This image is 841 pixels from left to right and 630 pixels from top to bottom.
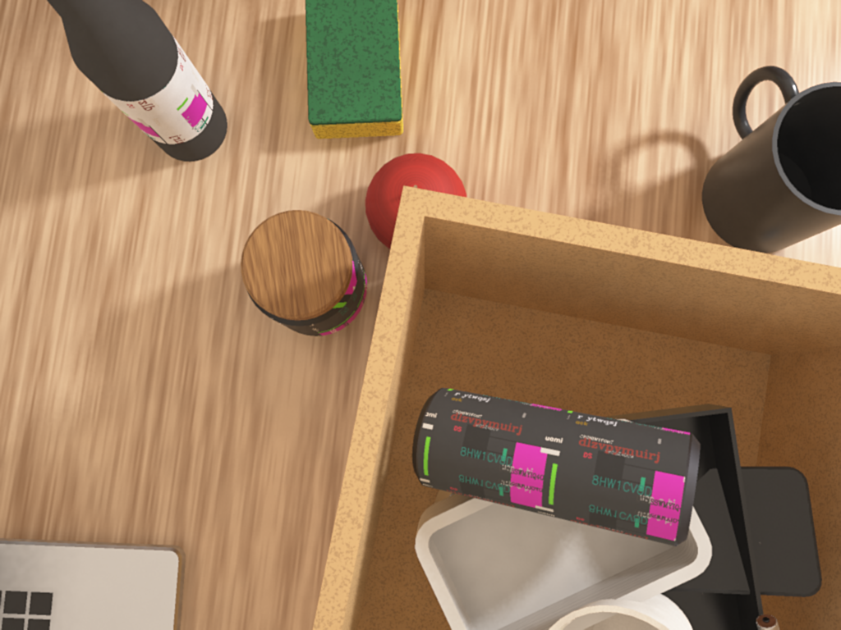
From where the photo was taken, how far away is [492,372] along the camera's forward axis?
1.779ft

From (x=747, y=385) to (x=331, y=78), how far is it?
1.314 ft

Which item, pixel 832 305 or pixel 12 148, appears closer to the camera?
pixel 832 305

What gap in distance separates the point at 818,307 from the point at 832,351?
12.0 centimetres

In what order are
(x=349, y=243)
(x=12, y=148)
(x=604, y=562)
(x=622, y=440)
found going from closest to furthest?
1. (x=622, y=440)
2. (x=604, y=562)
3. (x=349, y=243)
4. (x=12, y=148)

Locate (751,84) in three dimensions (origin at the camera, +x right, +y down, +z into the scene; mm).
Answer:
(239, -167, 503)

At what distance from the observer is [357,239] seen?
0.559 metres

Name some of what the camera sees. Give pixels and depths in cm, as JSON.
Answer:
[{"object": "mug", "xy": [757, 179], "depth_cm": 47.1}]

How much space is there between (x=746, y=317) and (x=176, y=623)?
449 mm

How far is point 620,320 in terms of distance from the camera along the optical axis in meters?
0.520

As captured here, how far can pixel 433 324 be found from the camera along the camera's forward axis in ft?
1.796

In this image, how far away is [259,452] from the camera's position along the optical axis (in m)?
0.539

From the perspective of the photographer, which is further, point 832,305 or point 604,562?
point 604,562

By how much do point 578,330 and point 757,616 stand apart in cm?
23.0

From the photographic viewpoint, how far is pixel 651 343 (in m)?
0.544

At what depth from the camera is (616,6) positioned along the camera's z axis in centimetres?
58.2

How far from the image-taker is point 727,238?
0.550 m

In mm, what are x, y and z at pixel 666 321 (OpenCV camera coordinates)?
(173, 5, 490)
